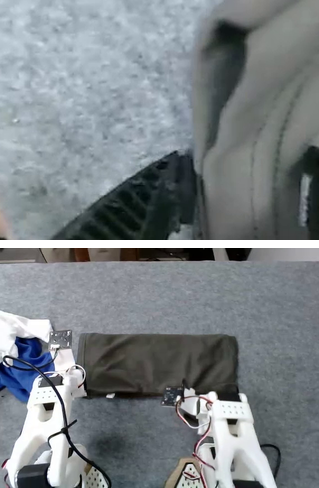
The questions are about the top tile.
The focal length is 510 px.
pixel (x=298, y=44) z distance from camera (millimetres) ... 102
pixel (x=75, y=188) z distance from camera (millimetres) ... 133
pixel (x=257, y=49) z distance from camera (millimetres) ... 104
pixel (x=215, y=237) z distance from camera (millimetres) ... 124
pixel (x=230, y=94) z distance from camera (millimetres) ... 110
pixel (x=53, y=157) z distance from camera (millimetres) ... 129
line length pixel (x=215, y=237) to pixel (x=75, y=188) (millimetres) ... 38
